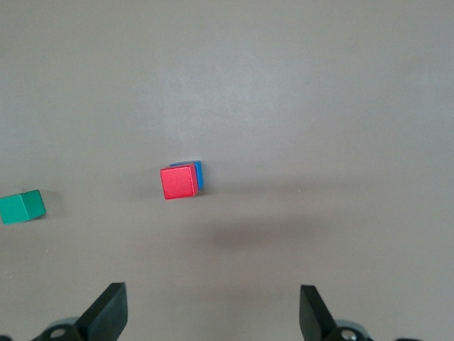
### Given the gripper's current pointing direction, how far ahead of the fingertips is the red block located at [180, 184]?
Looks like 305 millimeters.

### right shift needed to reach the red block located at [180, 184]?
no

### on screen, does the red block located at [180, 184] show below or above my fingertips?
The red block located at [180, 184] appears above the fingertips in the image.

